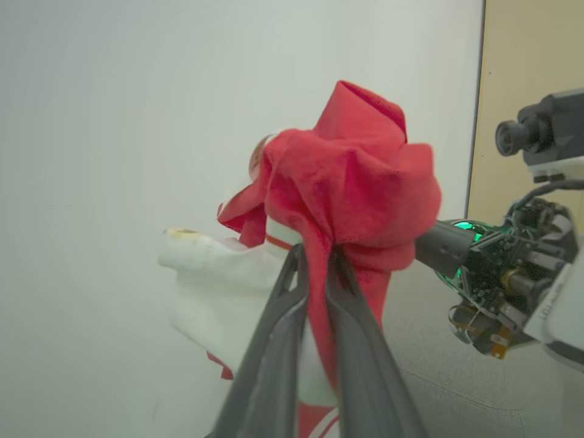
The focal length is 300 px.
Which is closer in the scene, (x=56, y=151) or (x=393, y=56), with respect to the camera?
(x=56, y=151)

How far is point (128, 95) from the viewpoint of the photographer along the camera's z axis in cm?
49.5

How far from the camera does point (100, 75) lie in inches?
18.30

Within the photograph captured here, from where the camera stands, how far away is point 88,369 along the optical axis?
0.512 meters

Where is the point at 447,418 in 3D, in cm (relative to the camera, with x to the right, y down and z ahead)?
(22.6, 29.2, 41.4)

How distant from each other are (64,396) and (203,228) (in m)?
0.344

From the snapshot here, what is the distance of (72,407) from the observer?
1.645 ft

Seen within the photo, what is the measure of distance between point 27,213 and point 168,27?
0.364 m

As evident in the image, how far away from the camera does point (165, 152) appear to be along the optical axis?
547 millimetres

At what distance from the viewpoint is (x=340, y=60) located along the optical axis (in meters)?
0.790

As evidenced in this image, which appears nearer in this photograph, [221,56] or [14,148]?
[14,148]

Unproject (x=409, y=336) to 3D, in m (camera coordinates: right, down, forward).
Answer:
(0.213, 0.214, 0.529)

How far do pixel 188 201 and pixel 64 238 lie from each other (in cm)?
19.7

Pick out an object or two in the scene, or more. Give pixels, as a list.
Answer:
- jersey (351, 177)

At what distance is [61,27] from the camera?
16.62 inches

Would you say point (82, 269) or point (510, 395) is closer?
point (510, 395)

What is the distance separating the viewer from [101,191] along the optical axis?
49.2cm

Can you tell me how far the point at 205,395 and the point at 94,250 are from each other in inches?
15.66
